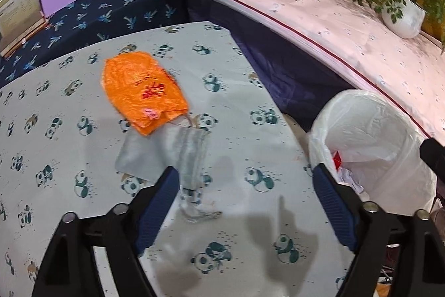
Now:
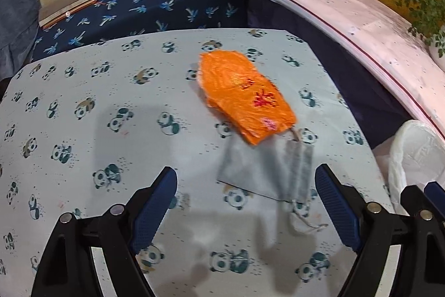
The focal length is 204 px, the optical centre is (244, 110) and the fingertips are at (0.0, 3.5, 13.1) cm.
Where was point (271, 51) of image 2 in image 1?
[183, 44]
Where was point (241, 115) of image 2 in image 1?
[127, 108]
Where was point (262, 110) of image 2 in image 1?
[146, 101]
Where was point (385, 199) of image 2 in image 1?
[306, 182]
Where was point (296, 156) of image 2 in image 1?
[185, 143]
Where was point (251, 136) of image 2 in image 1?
[139, 127]
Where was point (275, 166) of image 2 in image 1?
[163, 153]
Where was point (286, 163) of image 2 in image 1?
[175, 150]
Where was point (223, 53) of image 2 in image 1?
[126, 55]
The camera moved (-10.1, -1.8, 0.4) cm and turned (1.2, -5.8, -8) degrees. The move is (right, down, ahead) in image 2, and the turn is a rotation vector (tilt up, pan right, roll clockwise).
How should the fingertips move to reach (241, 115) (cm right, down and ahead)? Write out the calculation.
Same point in image 1: (127, 108)
Lens distortion: too large to triangulate
Estimated depth ≈ 20.1 cm
Right of the camera = (x - centre x) * depth / focal length = (241 - 244) * 20.1 / 204 = -0.3 cm
Down from the camera = (y - centre y) * depth / focal length = (115 - 110) * 20.1 / 204 = 0.5 cm
From the fingertips = (right, down, depth) - fingertips = (-0.3, 0.5, 20.1) - (0.0, 3.5, 13.1) = (-0.3, -3.0, 7.0) cm
Would closing now pinch that exact spot? no
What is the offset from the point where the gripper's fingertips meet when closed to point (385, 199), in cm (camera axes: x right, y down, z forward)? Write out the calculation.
Same point in image 1: (306, 182)
Lens distortion: too large to triangulate
Estimated depth ≈ 19.4 cm
Right of the camera ≈ 17.9 cm
Down from the camera ≈ 11.3 cm
From the fingertips = (right, down, depth) - fingertips = (17.9, 11.3, 19.4) - (0.0, 3.5, 13.1) = (17.9, 7.8, 6.3) cm
Would closing now pinch that exact spot? no
